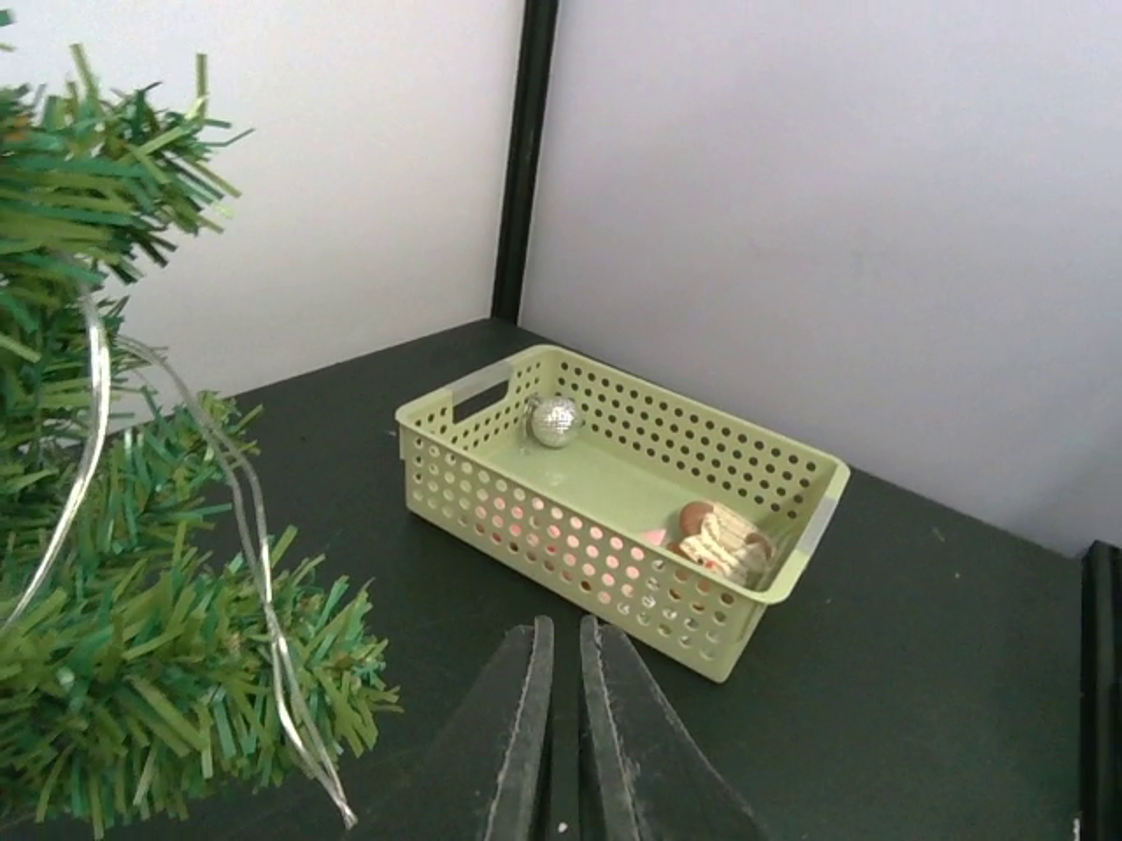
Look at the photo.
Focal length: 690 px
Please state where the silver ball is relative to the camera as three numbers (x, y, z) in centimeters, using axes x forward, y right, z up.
(62.5, -0.7, 0.5)
